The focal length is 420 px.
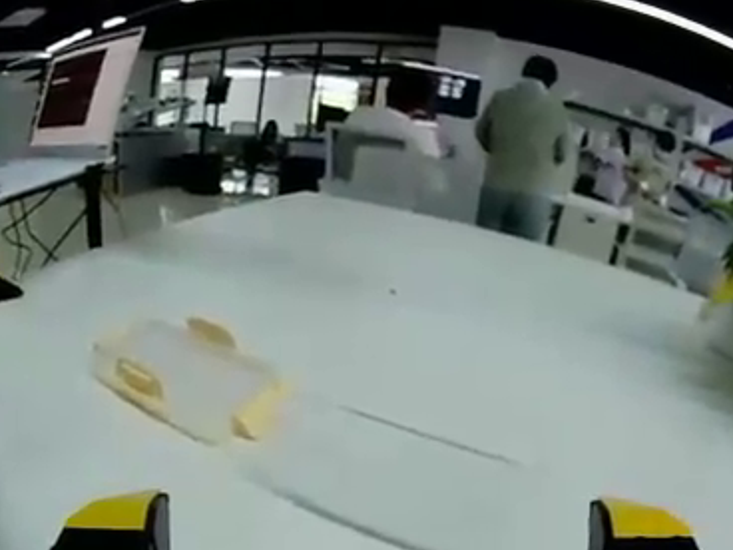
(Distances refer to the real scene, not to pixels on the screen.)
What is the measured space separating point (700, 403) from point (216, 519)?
0.555 metres

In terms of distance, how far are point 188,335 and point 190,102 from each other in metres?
5.635

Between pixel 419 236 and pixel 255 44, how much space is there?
18.089 ft

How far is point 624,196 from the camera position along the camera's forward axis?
3.942 meters

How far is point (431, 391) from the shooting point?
379mm

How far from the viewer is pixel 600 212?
8.618 feet

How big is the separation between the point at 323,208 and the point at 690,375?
897mm

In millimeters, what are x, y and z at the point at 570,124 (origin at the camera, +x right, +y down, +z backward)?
(1258, -967, -2304)

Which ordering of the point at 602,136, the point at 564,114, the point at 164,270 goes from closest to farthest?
the point at 164,270 < the point at 564,114 < the point at 602,136

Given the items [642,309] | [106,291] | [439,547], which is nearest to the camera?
[439,547]

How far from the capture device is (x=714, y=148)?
415.8cm

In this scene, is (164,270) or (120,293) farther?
(164,270)

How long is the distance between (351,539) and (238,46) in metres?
6.272

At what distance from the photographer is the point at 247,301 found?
50.8 centimetres

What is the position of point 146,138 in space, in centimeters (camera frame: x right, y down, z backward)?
(-263.0, -170.4, -442.0)

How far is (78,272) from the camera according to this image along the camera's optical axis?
1.740 feet

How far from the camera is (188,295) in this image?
50.2 centimetres

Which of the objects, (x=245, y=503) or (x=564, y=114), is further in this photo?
(x=564, y=114)

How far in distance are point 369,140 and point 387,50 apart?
3.866m

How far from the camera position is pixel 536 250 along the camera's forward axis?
3.305 feet

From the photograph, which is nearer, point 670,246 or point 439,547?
point 439,547

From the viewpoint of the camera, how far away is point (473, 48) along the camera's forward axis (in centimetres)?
486.7

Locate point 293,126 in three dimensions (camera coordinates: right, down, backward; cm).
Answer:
(-97.3, -202.0, -541.4)
